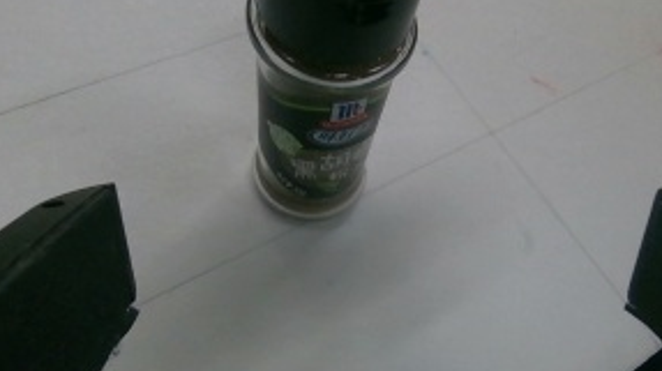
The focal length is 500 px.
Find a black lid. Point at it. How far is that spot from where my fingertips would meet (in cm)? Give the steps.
Where the fingertips would meet: at (372, 227), depth ≈ 10.8 cm
Black lid: at (337, 17), depth ≈ 10.2 cm
Forward = object depth - fingertip depth = 10.2 - 10.8 = -0.6 cm
Right of the fingertips ≈ -0.7 cm
Down from the fingertips ≈ -4.3 cm
Total distance = √(forward² + right² + down²) = √((-0.6)² + (-0.7)² + (-4.3)²) = 4.4 cm
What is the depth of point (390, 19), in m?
0.106
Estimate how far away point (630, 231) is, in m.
0.206
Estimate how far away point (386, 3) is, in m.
0.101
